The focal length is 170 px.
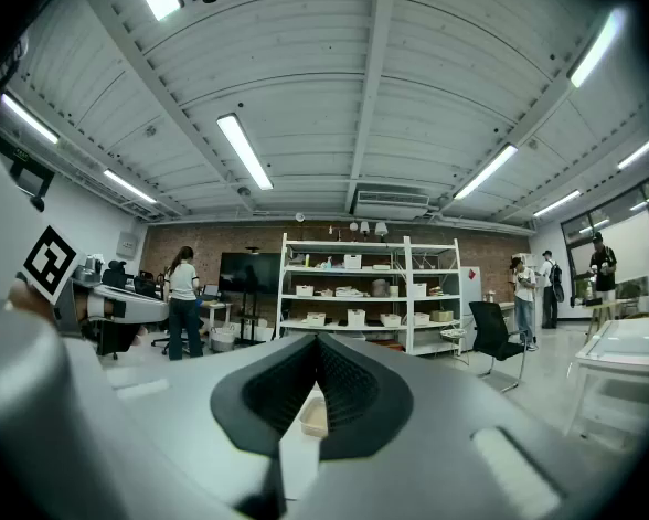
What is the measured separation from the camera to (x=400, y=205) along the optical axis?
118.42 inches

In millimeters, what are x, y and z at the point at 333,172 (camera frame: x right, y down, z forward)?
(168, -1482, 2625)

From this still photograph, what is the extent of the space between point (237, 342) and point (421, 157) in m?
4.60

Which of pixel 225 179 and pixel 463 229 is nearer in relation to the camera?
pixel 225 179

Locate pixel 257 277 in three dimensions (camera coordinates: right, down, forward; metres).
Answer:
(-1.209, 0.328, 2.889)

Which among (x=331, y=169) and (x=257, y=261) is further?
(x=257, y=261)

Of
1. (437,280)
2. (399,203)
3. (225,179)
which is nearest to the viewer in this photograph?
(225,179)

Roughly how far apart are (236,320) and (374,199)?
3.64 meters

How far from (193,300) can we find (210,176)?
7.397ft

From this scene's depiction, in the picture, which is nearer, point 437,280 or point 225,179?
point 225,179

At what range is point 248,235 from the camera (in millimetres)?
3542

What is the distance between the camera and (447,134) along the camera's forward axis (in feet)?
5.27

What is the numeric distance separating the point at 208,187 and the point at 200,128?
1381 mm

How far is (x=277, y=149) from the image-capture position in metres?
2.09

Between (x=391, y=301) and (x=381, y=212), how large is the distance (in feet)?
6.01

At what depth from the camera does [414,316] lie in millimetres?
2565

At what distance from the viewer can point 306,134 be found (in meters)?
1.85

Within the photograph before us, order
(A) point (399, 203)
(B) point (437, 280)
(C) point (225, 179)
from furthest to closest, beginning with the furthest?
(B) point (437, 280), (A) point (399, 203), (C) point (225, 179)

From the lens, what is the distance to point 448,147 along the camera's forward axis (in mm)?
1820

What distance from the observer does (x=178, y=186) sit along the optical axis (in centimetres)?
265.5

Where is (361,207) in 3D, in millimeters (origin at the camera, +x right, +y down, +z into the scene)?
(724, -1025, 3111)

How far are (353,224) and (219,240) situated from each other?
309.7 cm

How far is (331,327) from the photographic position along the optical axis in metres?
2.55
